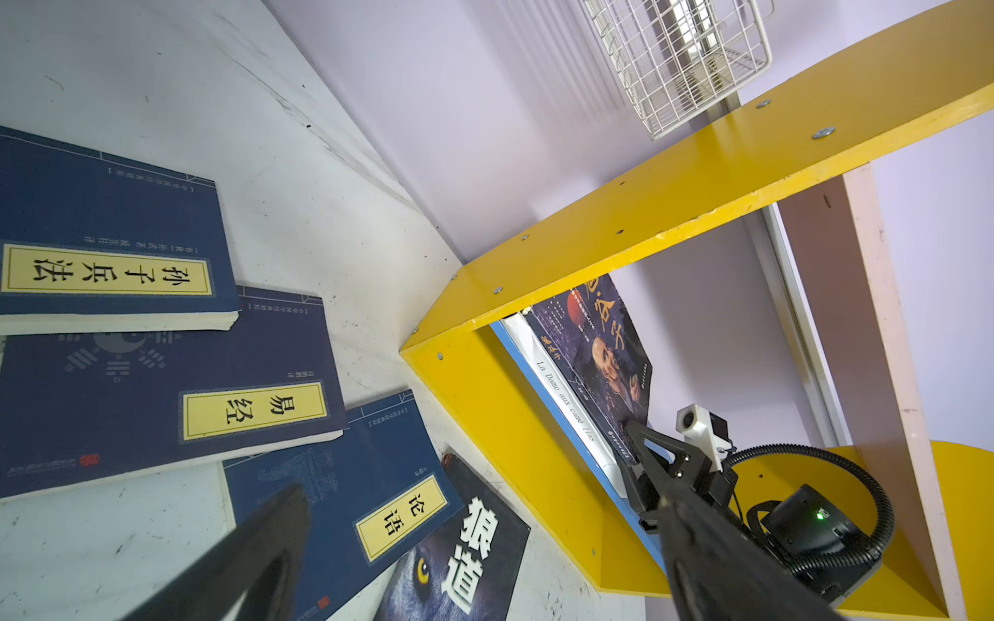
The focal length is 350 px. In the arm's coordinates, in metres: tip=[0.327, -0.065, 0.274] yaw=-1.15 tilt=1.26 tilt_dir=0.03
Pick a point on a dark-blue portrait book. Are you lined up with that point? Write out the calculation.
Dark-blue portrait book: at (119, 404)
Spot straight below the gripper: (179, 546)
Gap right in the picture ≈ -0.064 m
Gap up in the picture ≈ 0.068 m
Picture right, in the arm's axes = (cos(yaw), sin(yaw)) = (cos(-1.15), sin(-1.15)) = (0.408, -0.913)
Picture up, in the arm's axes = (-sin(yaw), cos(yaw)) = (0.913, 0.408)
Move = gap right × picture right + gap up × picture up = -0.064 × (0.408, -0.913) + 0.068 × (0.913, 0.408) = (0.036, 0.086) m
New position = tip + move = (0.327, -0.065) + (0.036, 0.086) = (0.363, 0.021) m
Distance to move = √(0.036² + 0.086²) = 0.093 m
Lined up (within 0.02 m)? 0.093 ≥ 0.02, so no
